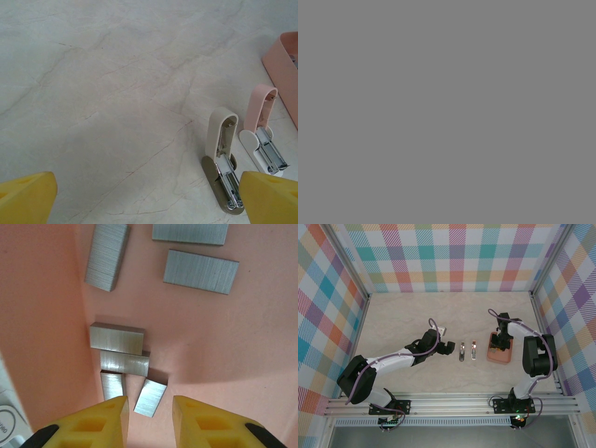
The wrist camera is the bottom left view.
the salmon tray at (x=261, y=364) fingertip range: 61 millimeters
